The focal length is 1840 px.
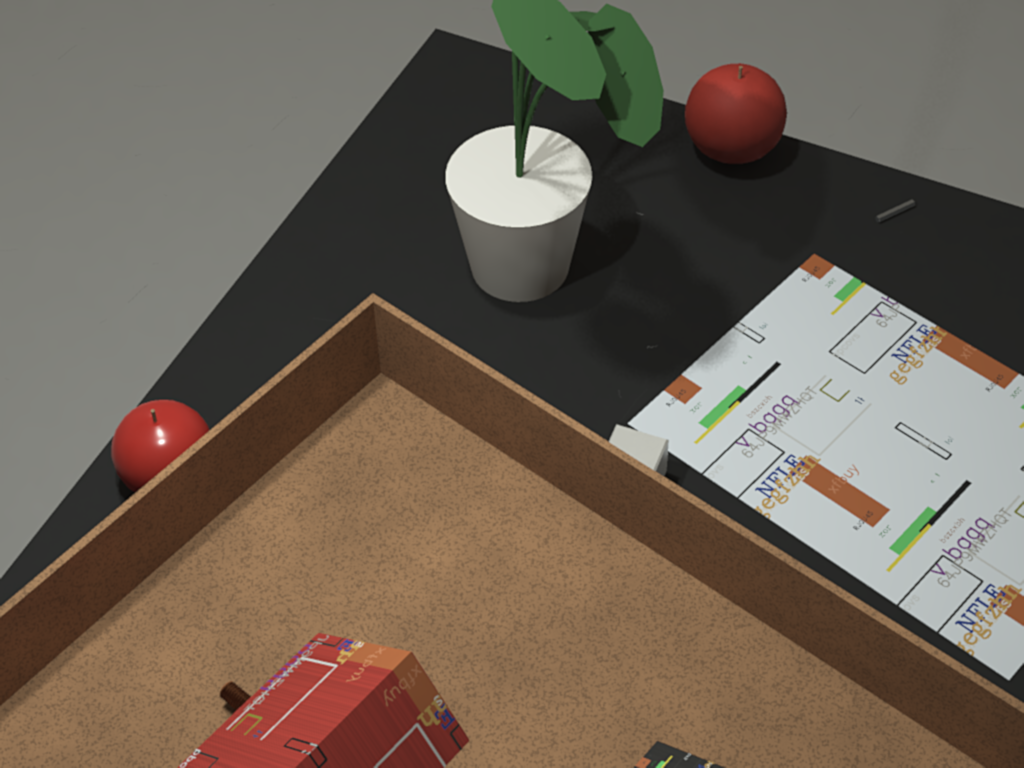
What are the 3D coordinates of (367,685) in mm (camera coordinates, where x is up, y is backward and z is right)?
(-161, -984, -77)

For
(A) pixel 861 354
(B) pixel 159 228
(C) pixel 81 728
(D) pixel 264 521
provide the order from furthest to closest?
(B) pixel 159 228
(A) pixel 861 354
(D) pixel 264 521
(C) pixel 81 728

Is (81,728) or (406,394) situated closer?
(81,728)

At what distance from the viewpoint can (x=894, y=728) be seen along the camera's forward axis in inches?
42.57

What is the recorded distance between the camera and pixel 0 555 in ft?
6.780

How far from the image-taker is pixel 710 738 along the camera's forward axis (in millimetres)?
1079

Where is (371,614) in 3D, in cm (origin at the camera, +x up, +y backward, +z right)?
(-14.2, -113.7, -8.7)

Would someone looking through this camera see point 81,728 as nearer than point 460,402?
Yes

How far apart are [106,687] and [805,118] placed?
5.380 ft

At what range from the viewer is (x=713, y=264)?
4.357 feet

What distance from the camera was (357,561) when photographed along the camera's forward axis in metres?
1.163

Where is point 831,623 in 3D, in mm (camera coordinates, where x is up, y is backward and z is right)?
(-140, -1078, 187)

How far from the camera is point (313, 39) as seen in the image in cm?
263.5

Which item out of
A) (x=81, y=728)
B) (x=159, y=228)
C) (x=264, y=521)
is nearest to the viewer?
(x=81, y=728)

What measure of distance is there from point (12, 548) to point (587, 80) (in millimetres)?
1209

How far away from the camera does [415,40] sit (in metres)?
2.630

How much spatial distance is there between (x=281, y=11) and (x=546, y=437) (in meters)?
1.655

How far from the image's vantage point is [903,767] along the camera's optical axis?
3.494ft

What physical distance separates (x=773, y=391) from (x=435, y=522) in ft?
0.824

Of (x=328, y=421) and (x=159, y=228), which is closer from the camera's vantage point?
(x=328, y=421)

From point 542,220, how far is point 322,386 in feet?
0.603

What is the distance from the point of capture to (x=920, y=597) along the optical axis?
1143 millimetres

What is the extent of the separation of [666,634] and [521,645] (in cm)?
8.9
